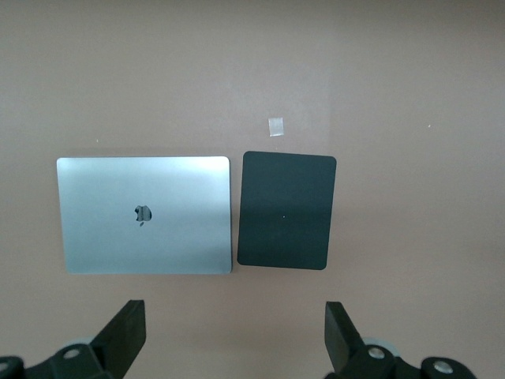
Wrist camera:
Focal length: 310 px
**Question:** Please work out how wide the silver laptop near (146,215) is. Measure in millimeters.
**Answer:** approx. 208 mm

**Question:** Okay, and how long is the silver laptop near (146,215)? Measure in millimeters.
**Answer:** approx. 302 mm

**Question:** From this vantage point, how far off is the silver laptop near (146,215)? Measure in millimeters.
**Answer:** approx. 538 mm

